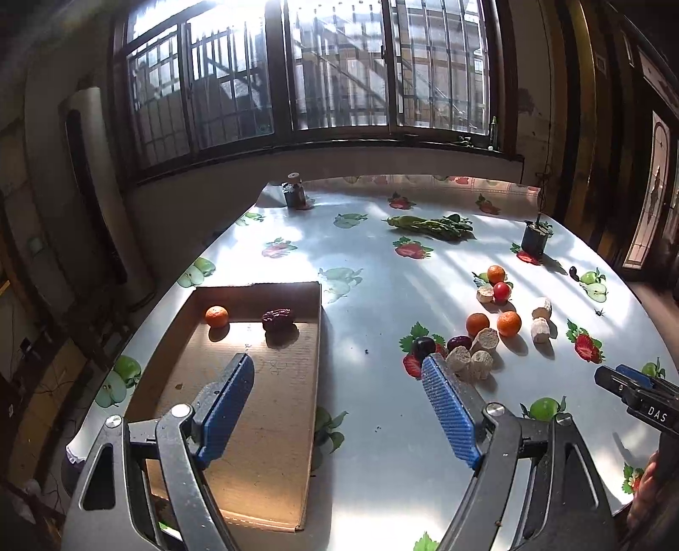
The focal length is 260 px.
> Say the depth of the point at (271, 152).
about 1255mm
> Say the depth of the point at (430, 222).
about 528mm
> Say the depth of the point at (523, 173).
about 1141mm
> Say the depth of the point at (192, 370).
about 281mm
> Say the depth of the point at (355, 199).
about 731mm
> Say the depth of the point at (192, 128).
about 1273mm
